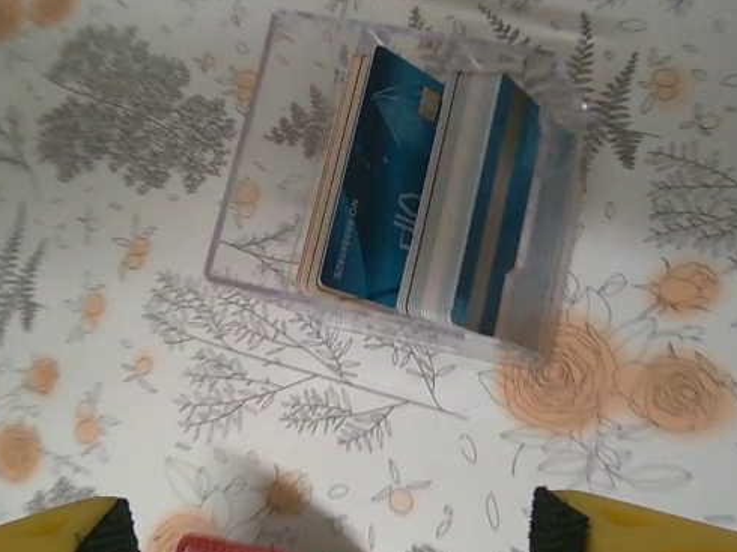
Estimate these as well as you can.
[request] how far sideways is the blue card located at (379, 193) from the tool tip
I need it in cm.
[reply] Right: 1.8 centimeters
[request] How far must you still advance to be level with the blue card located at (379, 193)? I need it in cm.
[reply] About 12.7 centimeters
